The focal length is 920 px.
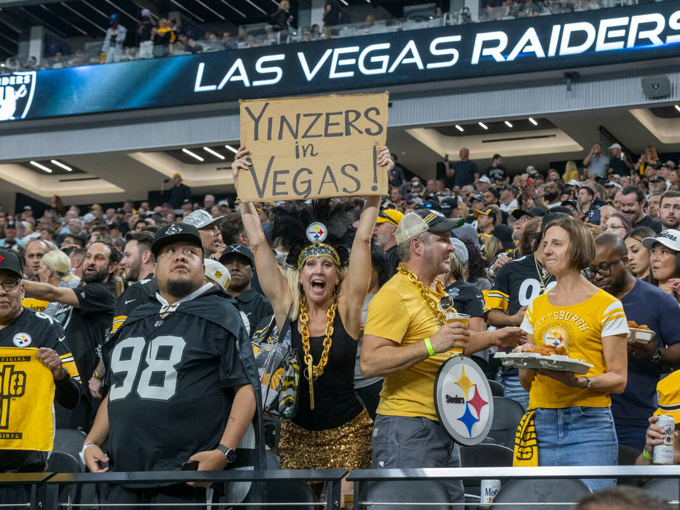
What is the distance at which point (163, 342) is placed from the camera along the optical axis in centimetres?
379

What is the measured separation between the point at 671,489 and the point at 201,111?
20.3 meters

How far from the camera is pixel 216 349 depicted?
3.77 meters

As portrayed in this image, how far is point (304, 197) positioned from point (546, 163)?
18889mm

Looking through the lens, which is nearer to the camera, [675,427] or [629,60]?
[675,427]

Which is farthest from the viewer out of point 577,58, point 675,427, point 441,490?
point 577,58

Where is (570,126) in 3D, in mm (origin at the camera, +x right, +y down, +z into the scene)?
(5142, -2866, 20647)

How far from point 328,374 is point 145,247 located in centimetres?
272

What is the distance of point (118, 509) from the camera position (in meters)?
3.53

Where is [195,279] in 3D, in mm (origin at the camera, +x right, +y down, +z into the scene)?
(-629, 108, 3998)

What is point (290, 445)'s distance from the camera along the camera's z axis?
13.6 ft

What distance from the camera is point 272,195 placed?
4.50m

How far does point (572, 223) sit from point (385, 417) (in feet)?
3.68

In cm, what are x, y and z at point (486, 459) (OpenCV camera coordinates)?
(70, 98, 445)

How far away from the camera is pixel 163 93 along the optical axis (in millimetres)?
21796

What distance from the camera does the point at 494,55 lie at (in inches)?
743

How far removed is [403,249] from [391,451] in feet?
2.92

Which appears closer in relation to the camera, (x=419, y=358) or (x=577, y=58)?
(x=419, y=358)

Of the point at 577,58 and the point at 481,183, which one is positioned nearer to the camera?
the point at 481,183

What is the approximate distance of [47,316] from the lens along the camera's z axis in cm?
459

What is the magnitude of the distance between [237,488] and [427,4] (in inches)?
869

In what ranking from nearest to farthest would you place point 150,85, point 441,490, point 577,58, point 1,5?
point 441,490 → point 577,58 → point 150,85 → point 1,5

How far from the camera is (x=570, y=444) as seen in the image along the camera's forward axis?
3644mm
